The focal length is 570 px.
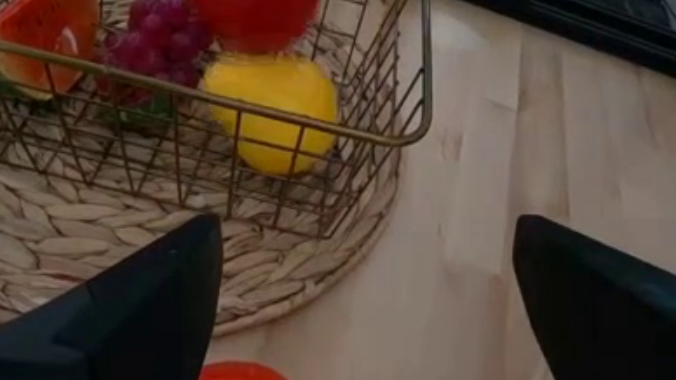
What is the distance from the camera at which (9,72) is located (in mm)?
308

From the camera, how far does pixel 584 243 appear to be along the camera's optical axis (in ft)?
0.303

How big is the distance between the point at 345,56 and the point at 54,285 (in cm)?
30.3

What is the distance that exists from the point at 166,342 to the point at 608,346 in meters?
0.061

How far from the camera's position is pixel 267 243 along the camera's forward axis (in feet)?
1.154

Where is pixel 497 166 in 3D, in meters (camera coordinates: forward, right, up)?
(0.465, 0.130, 0.020)

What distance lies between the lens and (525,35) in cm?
61.2

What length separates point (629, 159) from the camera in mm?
516

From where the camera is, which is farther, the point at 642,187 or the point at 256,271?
the point at 642,187

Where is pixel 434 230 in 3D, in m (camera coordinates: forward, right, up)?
(0.404, 0.068, -0.028)

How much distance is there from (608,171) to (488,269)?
0.182 metres

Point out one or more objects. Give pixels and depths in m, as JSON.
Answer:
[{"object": "yellow fruit", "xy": [290, 89], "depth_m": 0.337}]

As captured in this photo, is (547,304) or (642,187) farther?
(642,187)

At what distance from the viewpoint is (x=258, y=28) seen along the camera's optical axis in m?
0.313

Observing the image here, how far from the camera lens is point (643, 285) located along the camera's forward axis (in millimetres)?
77

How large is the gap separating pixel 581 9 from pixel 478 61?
184 mm

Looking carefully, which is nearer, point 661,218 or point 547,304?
point 547,304

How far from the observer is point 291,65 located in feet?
1.140
